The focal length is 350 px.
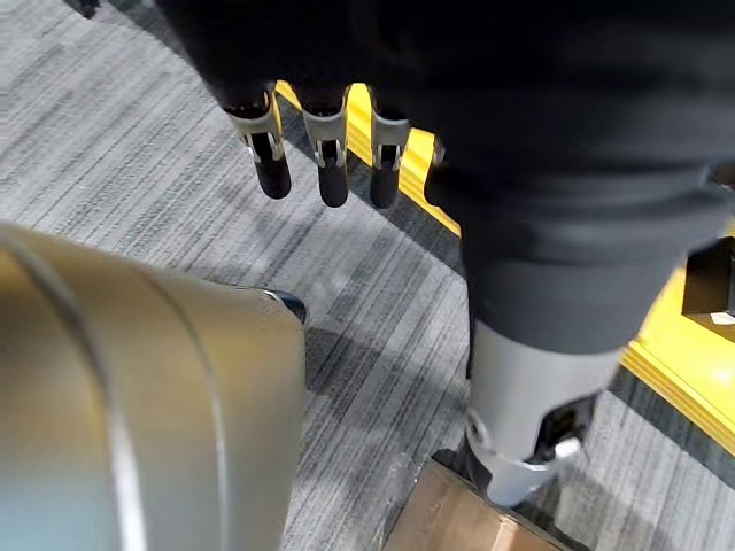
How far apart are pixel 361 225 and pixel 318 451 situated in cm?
36.0

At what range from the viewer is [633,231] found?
3.23 inches

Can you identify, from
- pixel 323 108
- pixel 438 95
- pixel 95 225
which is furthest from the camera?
pixel 95 225

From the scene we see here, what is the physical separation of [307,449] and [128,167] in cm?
51.5

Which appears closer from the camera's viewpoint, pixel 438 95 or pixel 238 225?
pixel 438 95

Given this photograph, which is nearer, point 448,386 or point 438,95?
point 438,95

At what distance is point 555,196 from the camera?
80mm

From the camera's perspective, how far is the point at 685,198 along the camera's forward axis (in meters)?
0.077

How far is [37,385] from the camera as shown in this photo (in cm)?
12.2

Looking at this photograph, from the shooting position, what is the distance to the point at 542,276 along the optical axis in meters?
0.098

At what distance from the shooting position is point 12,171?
20.12 inches

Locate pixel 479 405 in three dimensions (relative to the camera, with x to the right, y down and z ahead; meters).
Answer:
(0.045, 0.053, 0.151)

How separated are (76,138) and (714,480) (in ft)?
4.090

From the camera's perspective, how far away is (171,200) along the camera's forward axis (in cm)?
54.5

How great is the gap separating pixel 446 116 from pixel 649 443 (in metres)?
0.780

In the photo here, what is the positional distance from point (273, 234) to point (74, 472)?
46.6cm

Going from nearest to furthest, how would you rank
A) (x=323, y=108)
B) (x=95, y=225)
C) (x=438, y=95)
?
(x=438, y=95) < (x=323, y=108) < (x=95, y=225)

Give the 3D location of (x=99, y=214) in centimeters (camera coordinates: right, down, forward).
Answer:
(-41.7, -10.6, 52.3)

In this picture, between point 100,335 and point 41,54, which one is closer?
point 100,335

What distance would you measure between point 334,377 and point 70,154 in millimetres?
532

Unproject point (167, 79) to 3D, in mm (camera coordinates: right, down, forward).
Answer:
(-355, -346, 589)

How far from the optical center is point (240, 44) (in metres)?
0.065

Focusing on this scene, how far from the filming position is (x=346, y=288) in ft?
1.842
